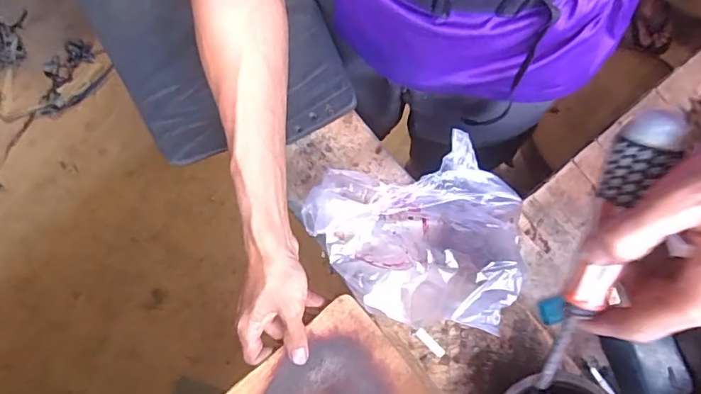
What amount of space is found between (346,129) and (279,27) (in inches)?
5.80

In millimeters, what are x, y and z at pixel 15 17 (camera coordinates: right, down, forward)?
(-946, -509, 1456)

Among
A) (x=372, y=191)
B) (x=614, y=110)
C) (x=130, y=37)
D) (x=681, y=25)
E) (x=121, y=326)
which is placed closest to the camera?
(x=372, y=191)

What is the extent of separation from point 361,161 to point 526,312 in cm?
22.8

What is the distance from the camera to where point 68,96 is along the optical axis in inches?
55.44

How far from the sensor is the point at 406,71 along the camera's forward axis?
0.57 meters

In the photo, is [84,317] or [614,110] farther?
[84,317]

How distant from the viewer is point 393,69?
579 millimetres

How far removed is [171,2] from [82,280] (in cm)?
98.1

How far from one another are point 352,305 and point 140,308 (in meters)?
0.98

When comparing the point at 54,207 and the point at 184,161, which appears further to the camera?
the point at 54,207

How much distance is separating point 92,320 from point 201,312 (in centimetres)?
28.6

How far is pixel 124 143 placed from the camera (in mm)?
1410

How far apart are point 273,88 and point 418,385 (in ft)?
1.04

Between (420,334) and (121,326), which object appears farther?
(121,326)

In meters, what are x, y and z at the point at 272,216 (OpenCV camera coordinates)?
(-0.071, 0.018, 0.469)

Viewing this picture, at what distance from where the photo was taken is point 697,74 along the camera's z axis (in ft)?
1.98

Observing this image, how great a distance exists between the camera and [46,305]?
1.37 meters

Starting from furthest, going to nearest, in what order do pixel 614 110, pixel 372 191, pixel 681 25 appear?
pixel 681 25, pixel 614 110, pixel 372 191

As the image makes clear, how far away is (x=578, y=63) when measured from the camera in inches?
21.06

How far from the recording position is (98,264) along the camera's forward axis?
1321 millimetres

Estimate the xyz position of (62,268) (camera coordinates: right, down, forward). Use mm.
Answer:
(-728, 180, 1302)

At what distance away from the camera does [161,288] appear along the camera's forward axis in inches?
51.80
